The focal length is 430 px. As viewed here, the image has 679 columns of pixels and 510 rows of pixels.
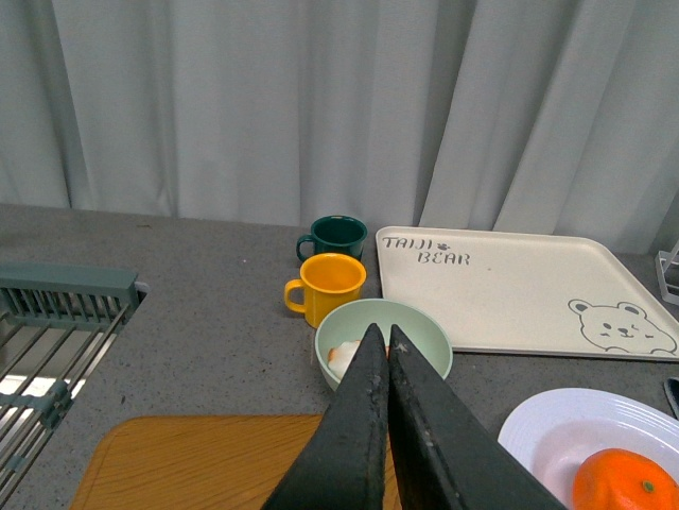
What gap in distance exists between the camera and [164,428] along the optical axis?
373 millimetres

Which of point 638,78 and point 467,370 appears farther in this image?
point 638,78

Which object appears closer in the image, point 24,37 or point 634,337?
point 634,337

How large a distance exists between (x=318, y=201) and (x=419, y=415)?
0.641 m

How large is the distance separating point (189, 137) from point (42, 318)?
0.331 metres

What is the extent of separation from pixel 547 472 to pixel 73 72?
740 millimetres

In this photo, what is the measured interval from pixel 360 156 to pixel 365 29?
0.173m

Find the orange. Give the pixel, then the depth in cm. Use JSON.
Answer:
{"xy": [626, 495], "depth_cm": 29.9}

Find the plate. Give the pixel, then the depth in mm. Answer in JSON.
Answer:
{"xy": [541, 426], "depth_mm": 384}

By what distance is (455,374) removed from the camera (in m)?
0.467

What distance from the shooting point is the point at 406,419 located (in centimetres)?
7.6

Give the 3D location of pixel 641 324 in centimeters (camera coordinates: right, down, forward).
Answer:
(39.6, 8.3, 54.9)

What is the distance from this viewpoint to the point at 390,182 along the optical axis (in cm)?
65.7

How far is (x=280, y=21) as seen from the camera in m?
0.545

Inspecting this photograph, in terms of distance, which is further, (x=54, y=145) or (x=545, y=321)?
(x=54, y=145)

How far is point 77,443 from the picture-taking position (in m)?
0.371

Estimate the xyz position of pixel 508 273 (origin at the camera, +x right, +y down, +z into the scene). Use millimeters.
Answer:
(252, 18, 627)

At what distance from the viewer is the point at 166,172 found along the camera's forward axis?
2.278 feet

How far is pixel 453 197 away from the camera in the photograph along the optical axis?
2.179 ft
